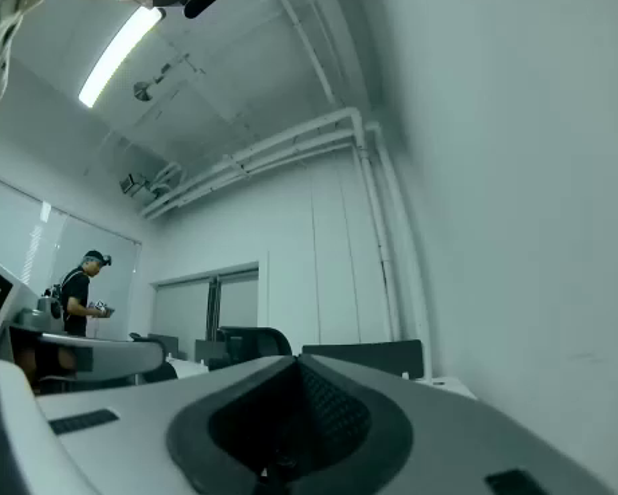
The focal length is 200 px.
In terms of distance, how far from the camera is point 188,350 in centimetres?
210.7

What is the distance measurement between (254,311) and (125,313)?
213.3 centimetres

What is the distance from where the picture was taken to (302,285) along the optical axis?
167.9 cm

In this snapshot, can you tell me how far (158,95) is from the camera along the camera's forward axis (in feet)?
6.206

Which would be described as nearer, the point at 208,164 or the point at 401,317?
the point at 401,317

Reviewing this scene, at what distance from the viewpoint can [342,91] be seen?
1928 mm

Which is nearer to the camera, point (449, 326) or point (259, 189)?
point (449, 326)

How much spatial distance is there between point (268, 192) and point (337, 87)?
1370 mm

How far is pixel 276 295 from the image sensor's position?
173.5 cm

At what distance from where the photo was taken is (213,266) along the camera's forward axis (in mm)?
2190

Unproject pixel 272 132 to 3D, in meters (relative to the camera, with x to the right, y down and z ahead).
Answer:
(-0.454, -1.487, 2.439)

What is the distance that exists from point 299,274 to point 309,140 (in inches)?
50.88

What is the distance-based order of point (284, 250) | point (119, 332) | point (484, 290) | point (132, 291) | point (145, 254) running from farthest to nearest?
1. point (145, 254)
2. point (132, 291)
3. point (119, 332)
4. point (284, 250)
5. point (484, 290)

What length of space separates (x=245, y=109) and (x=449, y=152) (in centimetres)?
240.0

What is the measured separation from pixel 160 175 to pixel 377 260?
317.4cm

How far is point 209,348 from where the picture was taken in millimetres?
1769

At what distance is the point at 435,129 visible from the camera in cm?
99.6

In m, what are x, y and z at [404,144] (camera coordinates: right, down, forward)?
(0.922, -1.007, 1.797)

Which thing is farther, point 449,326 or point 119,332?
point 119,332

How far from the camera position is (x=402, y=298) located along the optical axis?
1.330m

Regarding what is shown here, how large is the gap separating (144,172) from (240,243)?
2.517m

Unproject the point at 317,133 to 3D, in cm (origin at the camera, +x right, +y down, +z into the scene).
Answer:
(9.1, -122.0, 205.5)

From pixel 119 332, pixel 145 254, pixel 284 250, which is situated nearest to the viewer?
pixel 284 250
